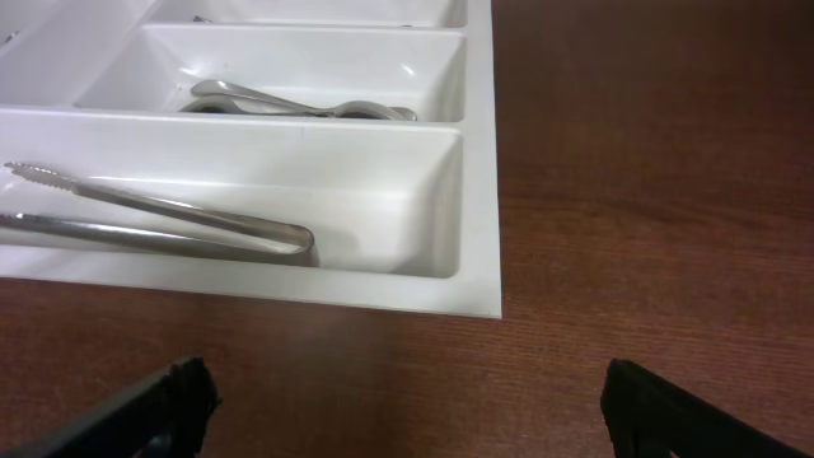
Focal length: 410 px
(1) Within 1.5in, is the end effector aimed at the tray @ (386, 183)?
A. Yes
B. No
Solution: A
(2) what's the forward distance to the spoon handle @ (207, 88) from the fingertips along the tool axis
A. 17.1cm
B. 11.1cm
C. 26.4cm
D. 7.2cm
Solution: C
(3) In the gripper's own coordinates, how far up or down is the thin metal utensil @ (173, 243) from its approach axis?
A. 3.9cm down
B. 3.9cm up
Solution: A
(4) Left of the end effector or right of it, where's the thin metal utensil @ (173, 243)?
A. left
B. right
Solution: A
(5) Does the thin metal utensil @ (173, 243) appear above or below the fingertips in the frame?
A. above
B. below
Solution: A
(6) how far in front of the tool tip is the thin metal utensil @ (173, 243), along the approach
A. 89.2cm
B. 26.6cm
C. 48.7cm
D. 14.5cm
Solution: D
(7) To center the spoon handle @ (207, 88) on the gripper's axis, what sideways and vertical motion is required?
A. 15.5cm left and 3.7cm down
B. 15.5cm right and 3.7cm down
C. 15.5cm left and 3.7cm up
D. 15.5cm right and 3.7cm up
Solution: C
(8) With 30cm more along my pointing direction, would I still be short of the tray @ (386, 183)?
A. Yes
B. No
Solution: B
